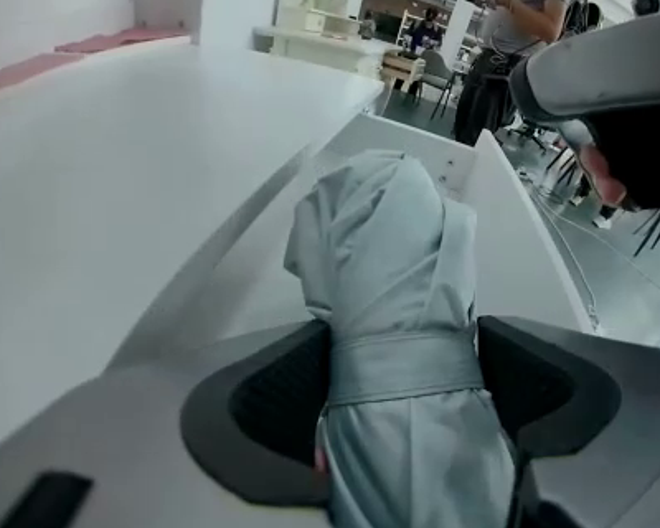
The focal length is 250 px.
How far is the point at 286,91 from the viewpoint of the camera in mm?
207

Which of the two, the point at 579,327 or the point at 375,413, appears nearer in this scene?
the point at 375,413

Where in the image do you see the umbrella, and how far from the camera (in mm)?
(395, 325), 78 mm

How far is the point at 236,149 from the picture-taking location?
0.421 ft

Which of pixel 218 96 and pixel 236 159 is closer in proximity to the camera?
pixel 236 159

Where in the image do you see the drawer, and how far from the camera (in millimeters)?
(522, 243), 168 millimeters

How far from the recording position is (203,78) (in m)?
0.206

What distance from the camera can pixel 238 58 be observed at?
28.6 cm

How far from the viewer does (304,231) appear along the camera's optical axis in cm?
9.7

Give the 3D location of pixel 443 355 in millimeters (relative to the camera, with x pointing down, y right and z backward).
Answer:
(30, 33, -73)

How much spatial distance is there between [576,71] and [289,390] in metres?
0.133

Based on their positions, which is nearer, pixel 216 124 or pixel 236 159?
pixel 236 159

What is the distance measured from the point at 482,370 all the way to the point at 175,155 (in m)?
0.169

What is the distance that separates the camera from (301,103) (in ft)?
0.627

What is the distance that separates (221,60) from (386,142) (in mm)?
273

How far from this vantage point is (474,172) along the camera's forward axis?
314 millimetres

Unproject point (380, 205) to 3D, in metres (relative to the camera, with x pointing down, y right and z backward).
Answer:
(-0.020, 0.017, -0.083)

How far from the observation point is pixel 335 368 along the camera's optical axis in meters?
0.089

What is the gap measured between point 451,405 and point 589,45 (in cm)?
12.0
